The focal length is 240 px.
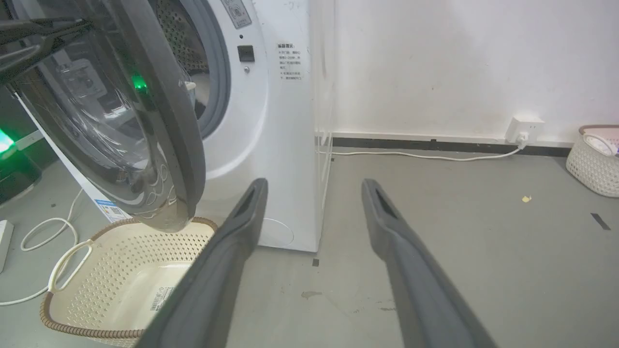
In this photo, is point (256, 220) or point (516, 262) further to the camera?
point (516, 262)

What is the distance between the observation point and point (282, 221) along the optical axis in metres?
0.532

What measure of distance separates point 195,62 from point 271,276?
1.614ft

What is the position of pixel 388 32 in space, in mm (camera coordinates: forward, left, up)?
(726, -256, 438)

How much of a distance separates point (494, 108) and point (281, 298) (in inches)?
36.98

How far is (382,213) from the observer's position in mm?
85

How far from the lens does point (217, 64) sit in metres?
0.355

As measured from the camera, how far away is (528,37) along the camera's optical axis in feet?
2.226

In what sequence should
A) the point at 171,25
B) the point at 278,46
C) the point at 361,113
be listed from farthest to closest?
the point at 361,113, the point at 171,25, the point at 278,46

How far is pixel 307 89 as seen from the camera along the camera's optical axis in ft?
1.098

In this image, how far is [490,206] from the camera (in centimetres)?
71.4

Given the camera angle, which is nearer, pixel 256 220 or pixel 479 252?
pixel 256 220

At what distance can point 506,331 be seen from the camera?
0.450 metres

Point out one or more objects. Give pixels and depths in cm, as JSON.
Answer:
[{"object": "cream laundry basket", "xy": [107, 285], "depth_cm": 51.8}, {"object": "washing machine", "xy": [281, 120], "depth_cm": 37.3}]

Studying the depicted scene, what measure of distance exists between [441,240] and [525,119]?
0.602 metres

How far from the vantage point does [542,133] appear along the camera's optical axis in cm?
84.6

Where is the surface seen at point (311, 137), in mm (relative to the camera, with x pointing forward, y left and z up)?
(382, -8, 57)

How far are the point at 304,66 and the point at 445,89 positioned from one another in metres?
0.695
